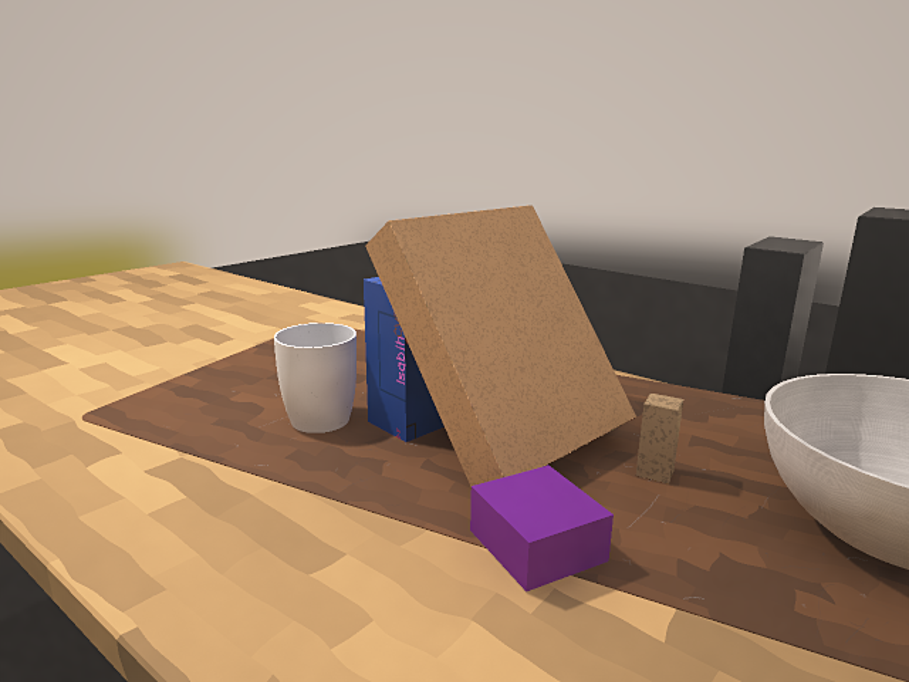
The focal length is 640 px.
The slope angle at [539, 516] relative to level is 0°.
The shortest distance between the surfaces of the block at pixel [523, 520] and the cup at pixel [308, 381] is 0.175 m.
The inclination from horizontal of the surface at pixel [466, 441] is 90°.
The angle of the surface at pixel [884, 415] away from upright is 20°.
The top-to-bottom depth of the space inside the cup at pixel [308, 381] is 0.078 m.
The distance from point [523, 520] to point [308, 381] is 0.231 m.
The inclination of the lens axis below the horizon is 18°.
